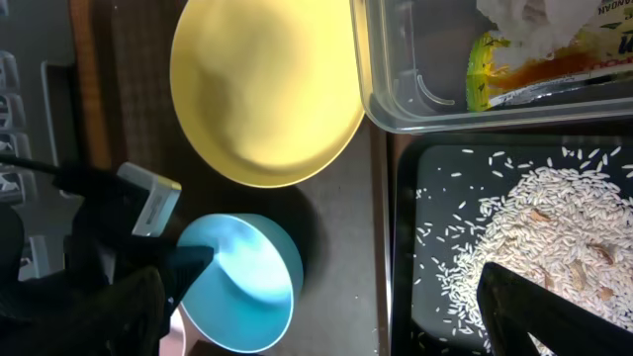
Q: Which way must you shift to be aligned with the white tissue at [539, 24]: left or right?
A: right
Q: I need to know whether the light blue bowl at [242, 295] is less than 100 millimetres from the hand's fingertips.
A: no
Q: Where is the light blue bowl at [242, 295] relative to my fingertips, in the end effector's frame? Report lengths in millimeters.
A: 70 millimetres left; 163 millimetres down; 163 millimetres forward
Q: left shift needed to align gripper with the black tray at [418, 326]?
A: no
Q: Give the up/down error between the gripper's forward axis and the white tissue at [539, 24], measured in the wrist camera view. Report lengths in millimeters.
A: 75 millimetres up
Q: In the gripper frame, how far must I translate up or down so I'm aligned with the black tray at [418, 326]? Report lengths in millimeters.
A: 145 millimetres down
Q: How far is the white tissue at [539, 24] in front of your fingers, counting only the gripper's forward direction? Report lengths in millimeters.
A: 107 millimetres
